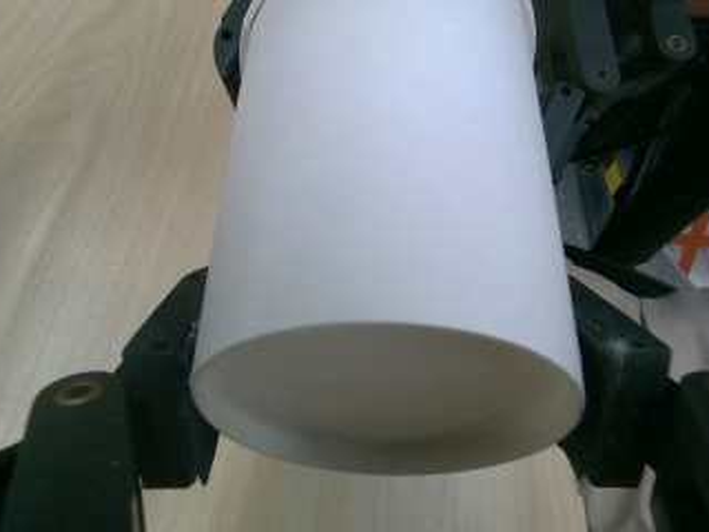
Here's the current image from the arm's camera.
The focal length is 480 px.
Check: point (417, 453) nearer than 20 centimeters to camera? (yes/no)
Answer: Yes
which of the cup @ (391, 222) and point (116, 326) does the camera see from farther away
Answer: Probably point (116, 326).
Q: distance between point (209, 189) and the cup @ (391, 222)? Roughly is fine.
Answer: About 16 centimeters.
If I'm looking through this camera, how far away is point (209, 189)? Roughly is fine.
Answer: Maybe 21 centimeters.
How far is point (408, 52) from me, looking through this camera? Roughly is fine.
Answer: 7 centimeters from the camera.
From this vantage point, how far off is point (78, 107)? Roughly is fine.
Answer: That's 21 centimeters.
